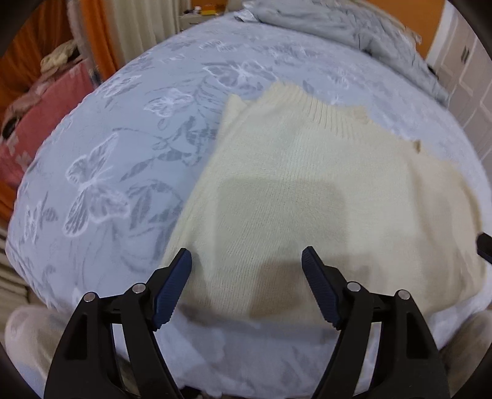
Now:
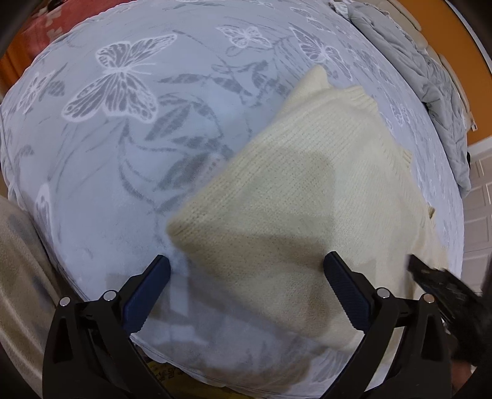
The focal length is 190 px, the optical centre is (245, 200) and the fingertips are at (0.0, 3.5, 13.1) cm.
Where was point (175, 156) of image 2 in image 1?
[155, 233]
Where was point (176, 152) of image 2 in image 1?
[155, 229]
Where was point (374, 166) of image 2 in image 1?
[316, 148]
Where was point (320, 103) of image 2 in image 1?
[234, 130]
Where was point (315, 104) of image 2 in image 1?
[231, 134]
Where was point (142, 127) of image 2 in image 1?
[124, 222]
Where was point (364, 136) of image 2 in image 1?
[292, 129]
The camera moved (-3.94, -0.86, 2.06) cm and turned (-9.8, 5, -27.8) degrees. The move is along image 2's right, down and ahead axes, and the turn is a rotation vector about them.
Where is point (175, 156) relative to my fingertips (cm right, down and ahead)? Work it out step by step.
In image 1: (155, 233)
Lens distortion: too large to triangulate
Depth by eye ~ 11.5 cm
Right of the camera ~ -4.6 cm
Down from the camera ~ -2.8 cm
Offset = (right, down, depth) - fingertips = (-4.6, -2.8, 11.5) - (0.0, 3.5, 13.1) = (-4.6, -6.3, -1.6) cm
If I closed now, would that point be between the fingertips? no
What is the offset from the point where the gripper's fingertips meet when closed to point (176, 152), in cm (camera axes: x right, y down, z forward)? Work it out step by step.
In image 1: (155, 229)
Lens distortion: too large to triangulate
Depth by eye ~ 11.6 cm
Right of the camera ~ -4.5 cm
Down from the camera ~ -3.2 cm
Offset = (right, down, depth) - fingertips = (-4.5, -3.2, 11.6) - (0.0, 3.5, 13.1) = (-4.5, -6.7, -1.5) cm
If I closed now, would that point be between the fingertips? no
